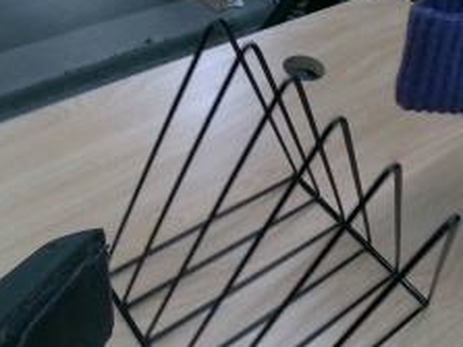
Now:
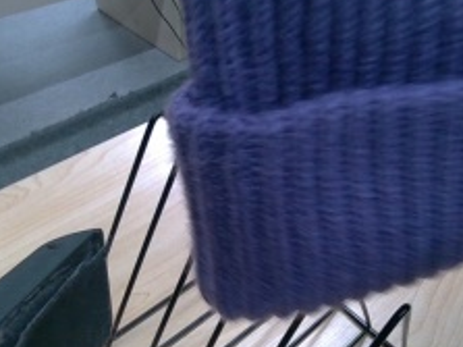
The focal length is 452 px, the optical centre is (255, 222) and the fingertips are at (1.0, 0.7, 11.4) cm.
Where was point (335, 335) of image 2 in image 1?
[361, 276]
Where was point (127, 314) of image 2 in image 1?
[160, 235]
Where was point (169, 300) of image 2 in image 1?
[201, 226]
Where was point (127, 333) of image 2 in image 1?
[159, 252]
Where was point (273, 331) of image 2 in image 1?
[300, 265]
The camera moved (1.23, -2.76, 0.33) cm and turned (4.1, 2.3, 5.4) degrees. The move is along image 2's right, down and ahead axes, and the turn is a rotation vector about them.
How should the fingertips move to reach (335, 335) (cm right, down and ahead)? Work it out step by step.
In image 1: (361, 276)
Lens distortion: small
Corrected for the turn = (361, 276) rotated by (-4.1, -2.3, -5.4) degrees = (349, 299)
Shift in y = 299 - 335 = -36 px
Pixels from centre = 299 - 222 = 77 px
Depth = (focal length * move down - pixels from centre * move ahead) / shift = (452 * (-2.76) - 77 * 0.33) / (-36) = (-1247.52 - 25.41) / (-36) = -1272.93 / (-36) = 35.4 cm
Right of the camera = (x - centre x) * depth / focal length = (335 - 255) * 35.4 / 452 = 6.3 cm
Down from the camera = (y - centre y) * depth / focal length = (335 - 222) * 35.4 / 452 = 8.8 cm
Offset = (right, down, depth) - fingertips = (6.3, 8.8, 35.4) - (1.0, 0.7, 11.4) = (5.3, 8.1, 24.0) cm
If I closed now, would that point be between the fingertips? no
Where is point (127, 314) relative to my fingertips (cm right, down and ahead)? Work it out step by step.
In image 1: (160, 235)
Lens distortion: small
Corrected for the turn = (160, 235) rotated by (-4.1, -2.3, -5.4) degrees = (144, 278)
Shift in y = 278 - 314 = -36 px
Pixels from centre = 278 - 222 = 56 px
Depth = (focal length * move down - pixels from centre * move ahead) / shift = (452 * (-2.76) - 56 * 0.33) / (-36) = (-1247.52 - 18.48) / (-36) = -1266 / (-36) = 35.2 cm
Right of the camera = (x - centre x) * depth / focal length = (127 - 255) * 35.2 / 452 = -10.0 cm
Down from the camera = (y - centre y) * depth / focal length = (314 - 222) * 35.2 / 452 = 7.2 cm
Offset = (right, down, depth) - fingertips = (-10.0, 7.2, 35.2) - (1.0, 0.7, 11.4) = (-11.0, 6.5, 23.8) cm
If I closed now, would that point be between the fingertips? no
